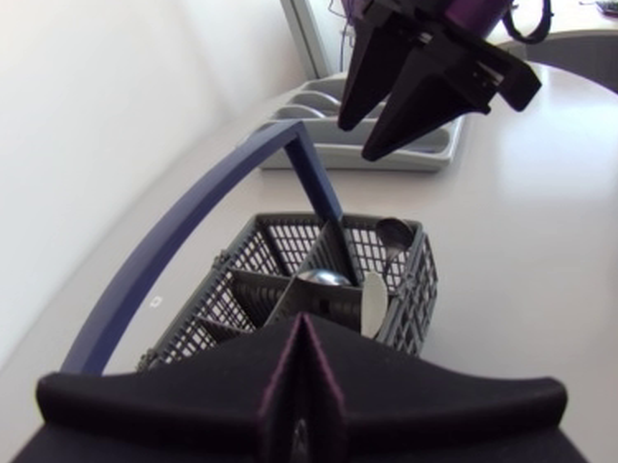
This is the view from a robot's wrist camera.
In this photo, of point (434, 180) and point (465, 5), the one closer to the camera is point (465, 5).
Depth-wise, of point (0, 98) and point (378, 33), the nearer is point (378, 33).
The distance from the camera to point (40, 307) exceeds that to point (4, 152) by 7 cm.
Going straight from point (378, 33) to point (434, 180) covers 29 cm.
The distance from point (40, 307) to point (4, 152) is 29 cm.
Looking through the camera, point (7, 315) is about 48 cm away.
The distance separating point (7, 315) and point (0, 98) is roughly 38 cm.
